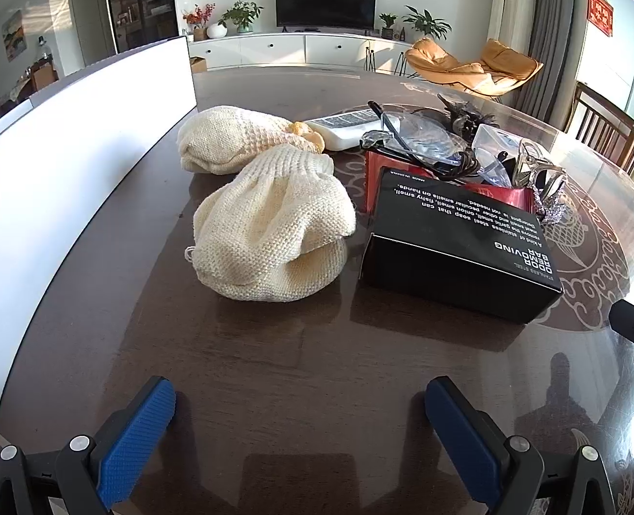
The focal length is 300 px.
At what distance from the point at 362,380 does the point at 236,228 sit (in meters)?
0.081

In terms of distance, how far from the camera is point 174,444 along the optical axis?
0.295 feet

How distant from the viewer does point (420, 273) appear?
0.129 meters

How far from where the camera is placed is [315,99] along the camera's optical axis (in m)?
0.341

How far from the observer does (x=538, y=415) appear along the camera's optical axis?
0.100 m

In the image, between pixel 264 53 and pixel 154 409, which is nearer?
pixel 154 409

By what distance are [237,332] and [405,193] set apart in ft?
0.339

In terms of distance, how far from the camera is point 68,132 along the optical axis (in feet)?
0.438

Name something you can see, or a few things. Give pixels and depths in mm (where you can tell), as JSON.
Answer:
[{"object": "white container", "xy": [39, 191]}, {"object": "black box", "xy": [465, 244], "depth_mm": 121}]

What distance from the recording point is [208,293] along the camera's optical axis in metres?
0.140

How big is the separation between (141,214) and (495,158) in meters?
0.256

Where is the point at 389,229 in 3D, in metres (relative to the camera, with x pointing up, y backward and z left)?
(0.012, -0.124, -0.030)

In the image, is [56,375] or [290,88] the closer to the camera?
[56,375]

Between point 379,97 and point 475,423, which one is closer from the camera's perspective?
point 475,423

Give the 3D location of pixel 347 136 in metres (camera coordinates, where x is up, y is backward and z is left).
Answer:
(0.100, -0.232, -0.026)

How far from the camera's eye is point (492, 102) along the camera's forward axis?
0.473 m

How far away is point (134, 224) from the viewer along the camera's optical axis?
0.574 ft

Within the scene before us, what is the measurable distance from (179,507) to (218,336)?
7.8 centimetres
